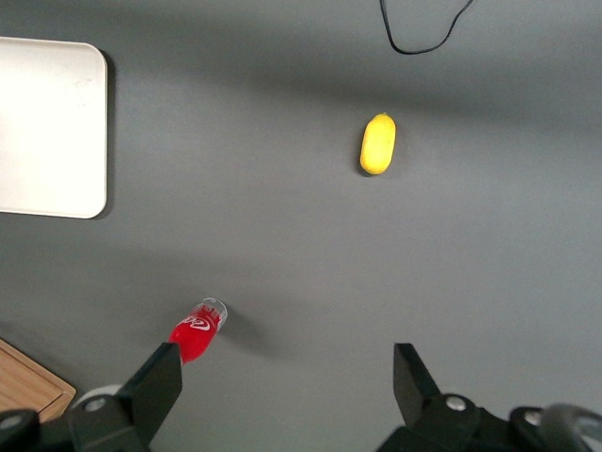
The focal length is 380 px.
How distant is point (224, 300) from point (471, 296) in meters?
0.398

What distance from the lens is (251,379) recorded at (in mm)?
623

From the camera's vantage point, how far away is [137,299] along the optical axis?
1.978 ft

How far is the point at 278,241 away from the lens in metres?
0.588

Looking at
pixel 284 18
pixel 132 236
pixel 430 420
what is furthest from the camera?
pixel 132 236

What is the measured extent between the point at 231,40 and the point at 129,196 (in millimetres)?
281

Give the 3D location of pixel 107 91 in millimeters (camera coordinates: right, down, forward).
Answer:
(-293, -193, 553)

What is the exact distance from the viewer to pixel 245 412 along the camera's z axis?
2.085ft

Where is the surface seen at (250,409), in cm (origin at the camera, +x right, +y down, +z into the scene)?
(-9.5, 31.4, 63.4)

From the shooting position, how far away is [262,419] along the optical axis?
0.638m

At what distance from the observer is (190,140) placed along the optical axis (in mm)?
566

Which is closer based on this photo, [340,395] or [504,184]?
[504,184]

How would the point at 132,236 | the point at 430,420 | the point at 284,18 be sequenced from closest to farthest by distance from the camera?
the point at 430,420 < the point at 284,18 < the point at 132,236

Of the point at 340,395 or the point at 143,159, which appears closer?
the point at 143,159

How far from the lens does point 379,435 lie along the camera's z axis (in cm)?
65.4

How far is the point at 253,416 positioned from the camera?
2.089 ft

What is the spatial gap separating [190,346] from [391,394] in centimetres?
35.6

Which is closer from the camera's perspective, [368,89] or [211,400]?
[368,89]

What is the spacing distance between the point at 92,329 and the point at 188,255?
20.3cm

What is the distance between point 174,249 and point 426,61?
47.4 cm

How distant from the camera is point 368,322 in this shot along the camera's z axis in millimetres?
608

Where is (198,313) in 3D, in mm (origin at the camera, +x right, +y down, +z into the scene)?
(-158, 130, 542)

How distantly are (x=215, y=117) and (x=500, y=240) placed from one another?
47.8 centimetres
